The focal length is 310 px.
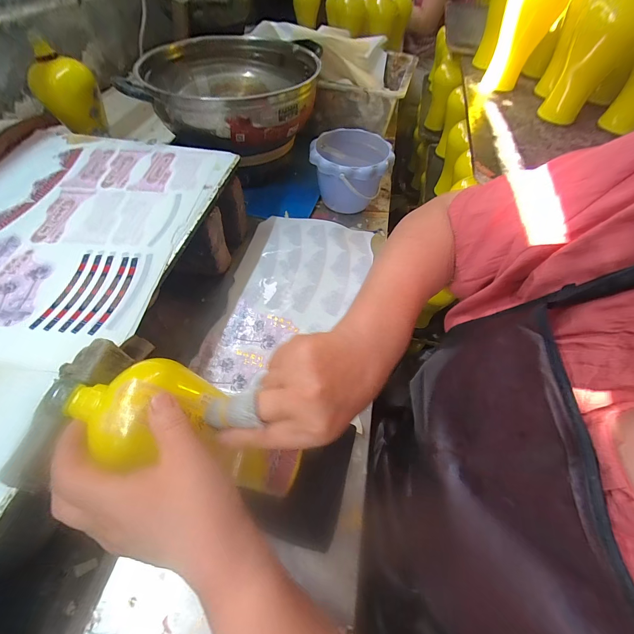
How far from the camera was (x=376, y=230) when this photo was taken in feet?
2.02

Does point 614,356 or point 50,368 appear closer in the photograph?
point 614,356

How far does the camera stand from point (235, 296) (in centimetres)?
50.6

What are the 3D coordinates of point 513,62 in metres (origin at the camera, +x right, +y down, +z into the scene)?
(0.396, -0.513, 0.618)

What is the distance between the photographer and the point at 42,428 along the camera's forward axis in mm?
234

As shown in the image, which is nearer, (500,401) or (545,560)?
(545,560)

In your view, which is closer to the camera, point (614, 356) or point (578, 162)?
point (614, 356)

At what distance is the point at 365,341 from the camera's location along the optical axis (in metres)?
0.25

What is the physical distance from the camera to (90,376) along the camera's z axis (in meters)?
0.26

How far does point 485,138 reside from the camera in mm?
540

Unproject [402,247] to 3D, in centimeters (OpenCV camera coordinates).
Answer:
(8.8, -7.2, 31.6)

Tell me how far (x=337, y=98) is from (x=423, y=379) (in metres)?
0.74

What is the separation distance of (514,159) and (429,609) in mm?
606

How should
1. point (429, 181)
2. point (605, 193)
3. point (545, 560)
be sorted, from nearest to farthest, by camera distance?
point (545, 560) < point (605, 193) < point (429, 181)

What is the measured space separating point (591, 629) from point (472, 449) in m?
0.10

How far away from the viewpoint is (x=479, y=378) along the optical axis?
238 millimetres

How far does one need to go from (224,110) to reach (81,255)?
0.32 metres

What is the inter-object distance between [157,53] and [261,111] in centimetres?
29.1

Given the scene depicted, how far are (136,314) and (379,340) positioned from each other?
0.26m

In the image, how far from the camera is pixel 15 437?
0.854 ft

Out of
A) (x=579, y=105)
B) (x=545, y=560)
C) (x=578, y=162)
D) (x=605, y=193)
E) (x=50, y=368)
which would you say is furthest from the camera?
(x=579, y=105)

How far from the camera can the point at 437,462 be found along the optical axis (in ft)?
0.82

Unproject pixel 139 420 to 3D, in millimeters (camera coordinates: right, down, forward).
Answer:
(-125, 73, 216)
